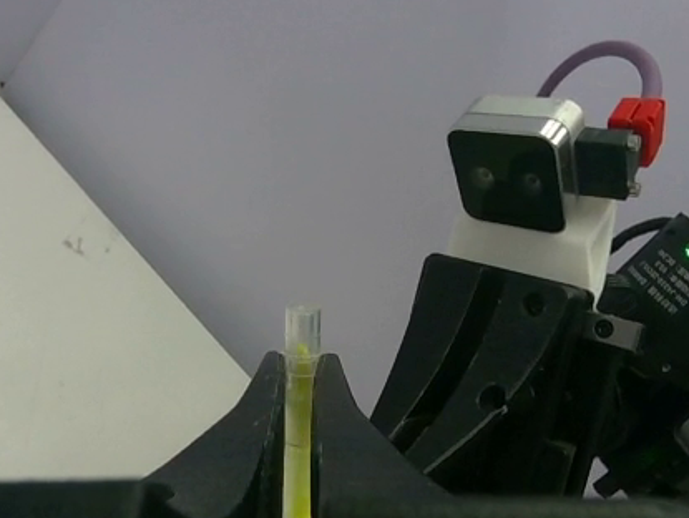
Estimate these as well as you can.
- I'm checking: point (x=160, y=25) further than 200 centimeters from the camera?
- no
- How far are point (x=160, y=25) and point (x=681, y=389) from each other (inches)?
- 28.9 inches
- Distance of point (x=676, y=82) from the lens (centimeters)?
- 65.6 centimeters
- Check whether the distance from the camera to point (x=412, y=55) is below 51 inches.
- yes
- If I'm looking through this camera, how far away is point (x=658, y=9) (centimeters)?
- 65.5 centimeters
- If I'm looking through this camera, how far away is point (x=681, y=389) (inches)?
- 11.4 inches
